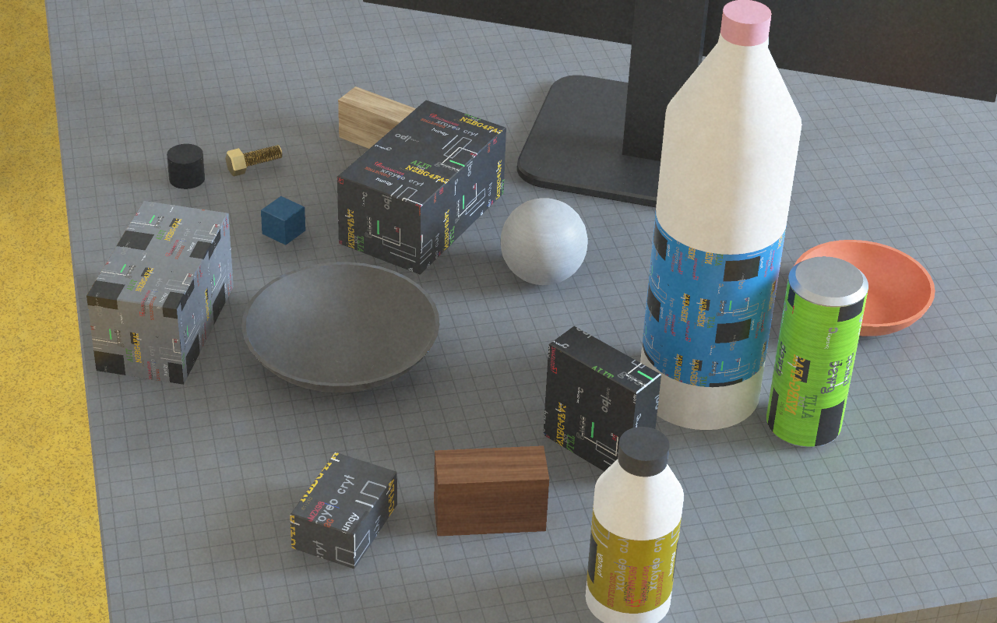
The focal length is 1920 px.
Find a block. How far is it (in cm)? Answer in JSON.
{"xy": [491, 491], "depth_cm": 124.1}
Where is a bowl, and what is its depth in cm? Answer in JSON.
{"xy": [340, 326], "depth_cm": 142.3}
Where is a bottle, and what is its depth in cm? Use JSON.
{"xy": [635, 532], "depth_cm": 115.0}
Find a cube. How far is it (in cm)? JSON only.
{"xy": [283, 220], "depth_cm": 149.2}
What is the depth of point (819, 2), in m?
1.502
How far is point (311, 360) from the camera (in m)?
1.392
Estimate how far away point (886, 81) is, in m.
1.529
